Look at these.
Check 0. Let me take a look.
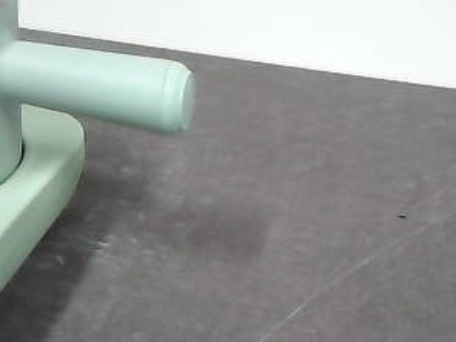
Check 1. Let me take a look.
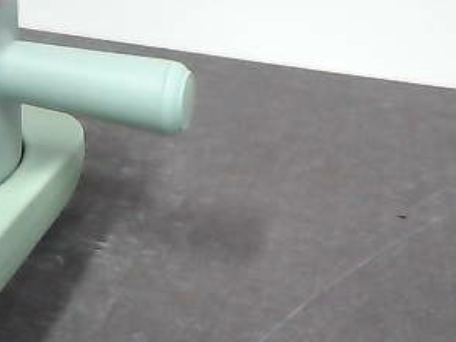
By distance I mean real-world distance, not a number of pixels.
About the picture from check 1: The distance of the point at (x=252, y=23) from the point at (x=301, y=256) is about 38.4 cm.
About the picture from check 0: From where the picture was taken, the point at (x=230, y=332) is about 33.8 cm away.
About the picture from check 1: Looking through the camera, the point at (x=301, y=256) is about 40.6 cm away.
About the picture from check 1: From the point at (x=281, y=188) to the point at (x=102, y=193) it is 12.2 cm.
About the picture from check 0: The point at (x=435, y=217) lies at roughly 46.2 cm from the camera.
